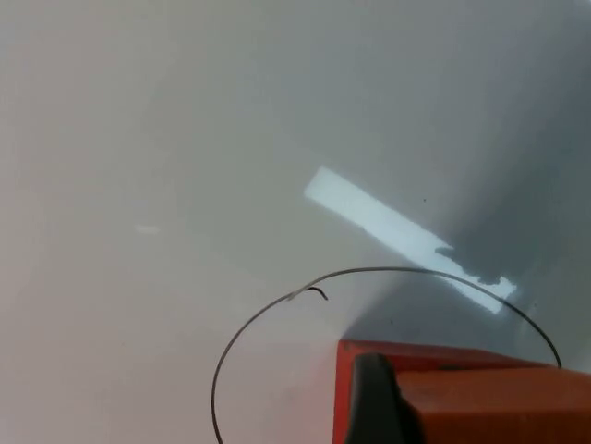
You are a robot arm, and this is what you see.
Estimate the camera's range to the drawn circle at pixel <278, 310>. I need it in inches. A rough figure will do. 8 in
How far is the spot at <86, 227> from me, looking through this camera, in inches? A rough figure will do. 8 in
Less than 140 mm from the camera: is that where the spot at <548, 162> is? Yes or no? No
